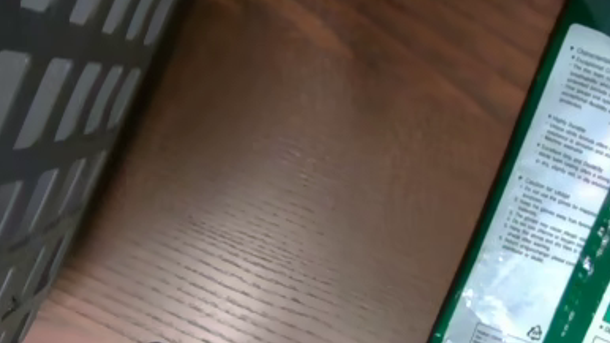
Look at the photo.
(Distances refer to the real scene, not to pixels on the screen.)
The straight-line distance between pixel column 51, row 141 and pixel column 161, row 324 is 14.6 centimetres.
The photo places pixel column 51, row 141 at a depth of 16.5 centimetres.
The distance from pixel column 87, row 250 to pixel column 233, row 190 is 8.0 centimetres.
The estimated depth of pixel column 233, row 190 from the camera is 26.9 centimetres.
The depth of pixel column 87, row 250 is 27.9 centimetres.
